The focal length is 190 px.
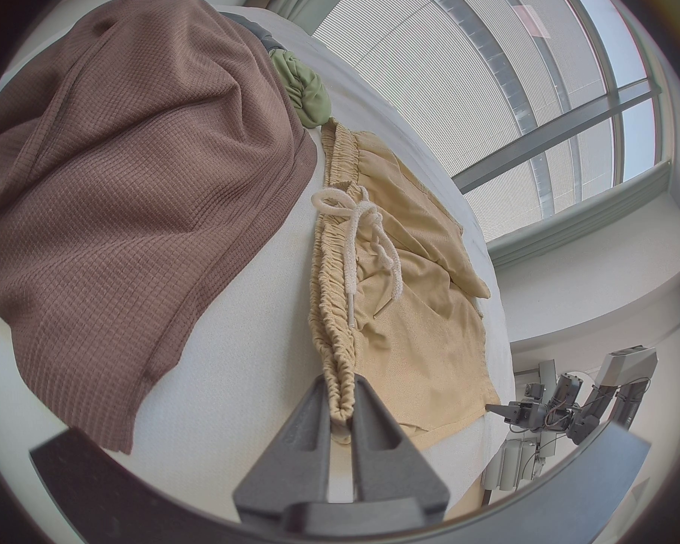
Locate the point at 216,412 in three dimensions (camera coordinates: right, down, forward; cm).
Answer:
(-6.1, 7.0, 7.2)

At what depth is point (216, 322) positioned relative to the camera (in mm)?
89

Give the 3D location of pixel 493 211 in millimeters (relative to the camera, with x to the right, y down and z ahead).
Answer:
(1281, -507, 1333)

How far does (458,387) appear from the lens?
0.747 feet

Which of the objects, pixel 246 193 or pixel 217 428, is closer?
pixel 217 428

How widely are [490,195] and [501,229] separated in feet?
1.34

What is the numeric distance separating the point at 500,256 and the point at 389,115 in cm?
173.5

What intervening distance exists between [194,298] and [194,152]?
77 millimetres

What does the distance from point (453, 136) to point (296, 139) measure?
1.39 metres

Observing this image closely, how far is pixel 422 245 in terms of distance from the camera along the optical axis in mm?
208

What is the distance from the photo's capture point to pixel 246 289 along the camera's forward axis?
0.350 ft

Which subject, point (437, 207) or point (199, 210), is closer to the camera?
point (199, 210)

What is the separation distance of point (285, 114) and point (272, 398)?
225mm

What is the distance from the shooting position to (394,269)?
0.478 ft

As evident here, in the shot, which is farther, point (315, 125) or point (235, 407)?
point (315, 125)

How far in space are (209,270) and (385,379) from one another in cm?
14.4

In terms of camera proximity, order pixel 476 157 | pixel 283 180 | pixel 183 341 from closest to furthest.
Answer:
1. pixel 183 341
2. pixel 283 180
3. pixel 476 157

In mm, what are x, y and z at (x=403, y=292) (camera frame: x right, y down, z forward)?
(66, 21, 193)

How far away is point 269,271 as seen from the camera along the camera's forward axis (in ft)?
0.40

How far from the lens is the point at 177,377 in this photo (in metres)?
0.07

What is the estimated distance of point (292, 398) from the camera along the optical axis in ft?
0.33

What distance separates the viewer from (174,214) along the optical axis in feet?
0.24

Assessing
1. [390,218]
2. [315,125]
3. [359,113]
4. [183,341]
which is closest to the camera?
[183,341]
